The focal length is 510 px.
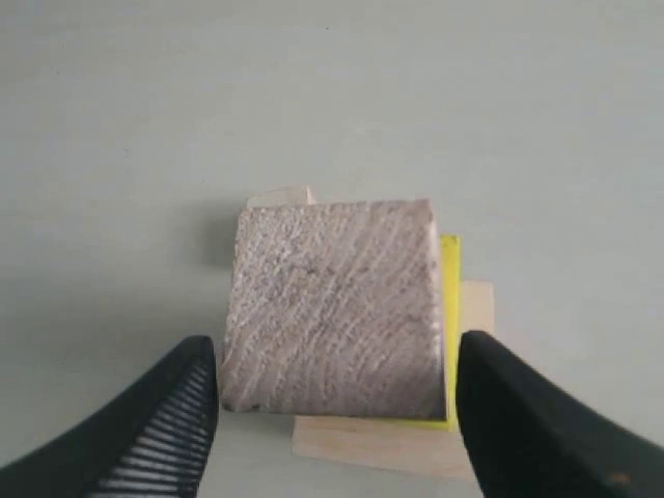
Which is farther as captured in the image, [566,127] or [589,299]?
[566,127]

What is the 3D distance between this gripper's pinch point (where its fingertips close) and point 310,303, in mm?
18

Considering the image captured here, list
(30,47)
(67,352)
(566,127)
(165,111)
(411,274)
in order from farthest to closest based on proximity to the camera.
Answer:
(30,47) → (165,111) → (67,352) → (566,127) → (411,274)

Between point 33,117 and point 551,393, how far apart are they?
1.675 feet

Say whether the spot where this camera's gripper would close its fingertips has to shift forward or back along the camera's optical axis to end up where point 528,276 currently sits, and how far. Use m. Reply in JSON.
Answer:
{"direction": "forward", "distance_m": 0.181}

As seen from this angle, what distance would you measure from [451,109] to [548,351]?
17.2 cm

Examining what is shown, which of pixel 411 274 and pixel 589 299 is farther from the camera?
pixel 589 299

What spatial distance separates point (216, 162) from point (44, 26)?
0.909 feet

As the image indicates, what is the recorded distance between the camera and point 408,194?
34.2 cm

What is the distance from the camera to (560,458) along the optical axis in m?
0.070

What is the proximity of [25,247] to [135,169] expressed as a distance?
0.356 feet

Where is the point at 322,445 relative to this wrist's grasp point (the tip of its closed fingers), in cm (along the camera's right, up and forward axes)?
(-0.5, -5.9, 10.0)

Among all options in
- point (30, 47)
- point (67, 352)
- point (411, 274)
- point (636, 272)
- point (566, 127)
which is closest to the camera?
point (411, 274)

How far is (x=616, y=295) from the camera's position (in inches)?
11.22

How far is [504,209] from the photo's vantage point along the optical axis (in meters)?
0.320

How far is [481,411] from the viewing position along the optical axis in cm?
10.2

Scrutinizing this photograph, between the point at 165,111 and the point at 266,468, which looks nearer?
the point at 266,468

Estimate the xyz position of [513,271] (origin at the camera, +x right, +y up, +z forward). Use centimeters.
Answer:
(10.8, -2.4, 30.5)

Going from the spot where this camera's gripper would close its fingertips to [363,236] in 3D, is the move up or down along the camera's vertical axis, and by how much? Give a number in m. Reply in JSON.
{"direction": "up", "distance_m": 0.032}

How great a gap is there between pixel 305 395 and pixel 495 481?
43 mm

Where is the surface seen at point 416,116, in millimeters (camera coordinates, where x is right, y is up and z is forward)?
(61, 81, 363)

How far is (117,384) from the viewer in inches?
13.84

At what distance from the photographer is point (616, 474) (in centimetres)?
6.3

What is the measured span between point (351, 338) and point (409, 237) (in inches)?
1.10

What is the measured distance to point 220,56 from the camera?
0.438 meters

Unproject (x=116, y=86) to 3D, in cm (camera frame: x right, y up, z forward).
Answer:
(-19.1, 12.8, 46.0)

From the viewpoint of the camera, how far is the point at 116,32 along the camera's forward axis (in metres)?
0.486
